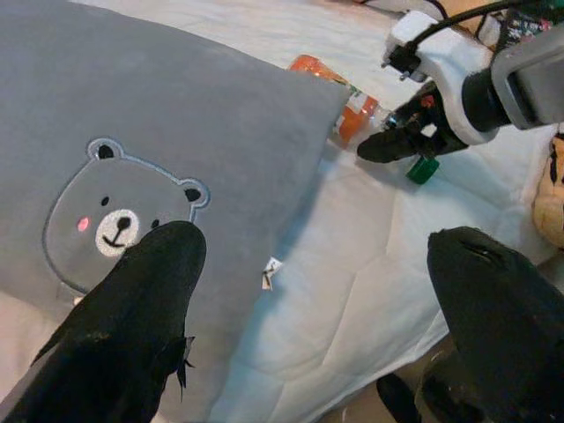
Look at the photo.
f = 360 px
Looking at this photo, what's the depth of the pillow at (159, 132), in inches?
8.6 inches
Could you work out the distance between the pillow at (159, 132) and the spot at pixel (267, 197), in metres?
0.076 metres
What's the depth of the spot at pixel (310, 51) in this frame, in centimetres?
46.5 centimetres
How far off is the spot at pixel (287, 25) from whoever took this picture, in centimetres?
49.6 centimetres
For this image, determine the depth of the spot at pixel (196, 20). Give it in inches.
19.7 inches
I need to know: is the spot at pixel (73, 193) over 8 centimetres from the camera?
yes
